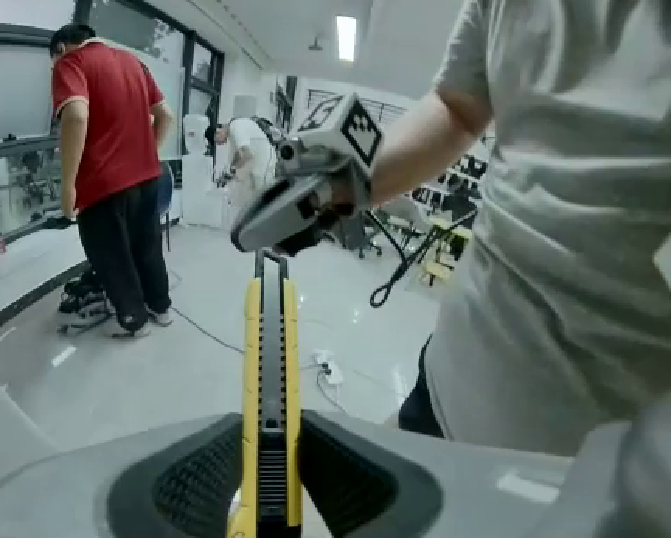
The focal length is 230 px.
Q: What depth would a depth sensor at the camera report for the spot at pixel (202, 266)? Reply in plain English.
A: Somewhere near 176.7 cm.
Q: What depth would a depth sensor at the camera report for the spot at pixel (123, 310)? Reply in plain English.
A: 80.2 cm from the camera.
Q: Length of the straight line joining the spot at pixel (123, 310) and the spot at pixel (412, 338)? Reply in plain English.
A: Around 181.8 cm, point to point.
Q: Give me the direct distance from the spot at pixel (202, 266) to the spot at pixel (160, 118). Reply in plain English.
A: approx 123.6 cm
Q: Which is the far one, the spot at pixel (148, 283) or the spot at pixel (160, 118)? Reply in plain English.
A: I think the spot at pixel (148, 283).
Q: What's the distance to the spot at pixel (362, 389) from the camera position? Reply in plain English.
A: I'd estimate 114.2 cm.
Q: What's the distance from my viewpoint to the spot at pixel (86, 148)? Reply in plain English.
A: Depth: 52.8 cm.
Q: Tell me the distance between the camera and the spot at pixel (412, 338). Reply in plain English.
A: Depth: 168.2 cm.
